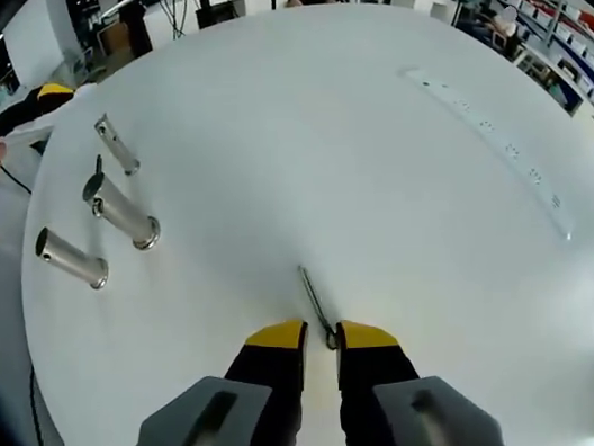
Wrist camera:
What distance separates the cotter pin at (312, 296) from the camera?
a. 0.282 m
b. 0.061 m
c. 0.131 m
c.
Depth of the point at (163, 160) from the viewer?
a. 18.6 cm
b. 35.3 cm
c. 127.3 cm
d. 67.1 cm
a.
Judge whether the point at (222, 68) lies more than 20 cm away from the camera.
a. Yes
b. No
a.
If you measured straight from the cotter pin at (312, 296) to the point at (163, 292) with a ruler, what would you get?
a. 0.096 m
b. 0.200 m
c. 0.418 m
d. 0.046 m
a.
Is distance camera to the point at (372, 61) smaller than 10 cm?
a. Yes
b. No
b.
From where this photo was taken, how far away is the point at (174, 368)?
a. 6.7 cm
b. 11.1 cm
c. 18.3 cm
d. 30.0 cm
b.
